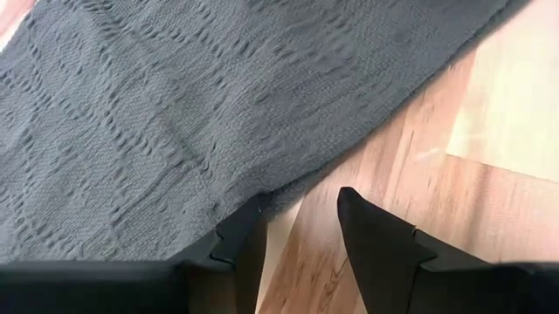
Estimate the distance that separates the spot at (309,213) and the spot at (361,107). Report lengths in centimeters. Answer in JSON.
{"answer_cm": 4.6}
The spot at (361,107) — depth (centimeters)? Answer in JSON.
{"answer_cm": 11.3}
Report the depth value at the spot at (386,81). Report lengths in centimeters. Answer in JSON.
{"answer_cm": 11.2}
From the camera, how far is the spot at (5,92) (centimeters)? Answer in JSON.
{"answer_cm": 19.7}
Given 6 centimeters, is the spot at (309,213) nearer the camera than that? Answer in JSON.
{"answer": false}
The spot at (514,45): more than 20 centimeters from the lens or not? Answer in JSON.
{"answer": false}
